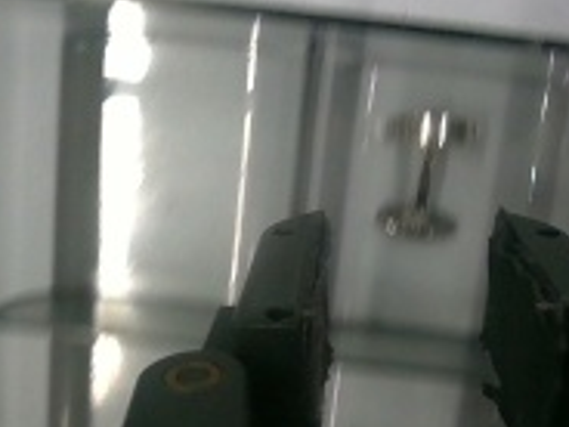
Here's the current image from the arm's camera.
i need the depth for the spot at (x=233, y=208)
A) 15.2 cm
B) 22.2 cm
A) 15.2 cm
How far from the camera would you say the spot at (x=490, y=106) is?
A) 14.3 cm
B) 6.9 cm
A) 14.3 cm
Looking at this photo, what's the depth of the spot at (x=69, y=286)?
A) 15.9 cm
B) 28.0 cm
A) 15.9 cm
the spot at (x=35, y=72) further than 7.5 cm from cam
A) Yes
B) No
A) Yes
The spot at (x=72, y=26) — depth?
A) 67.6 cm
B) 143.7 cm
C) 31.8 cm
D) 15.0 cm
D) 15.0 cm
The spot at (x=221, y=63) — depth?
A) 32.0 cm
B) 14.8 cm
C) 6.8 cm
B) 14.8 cm
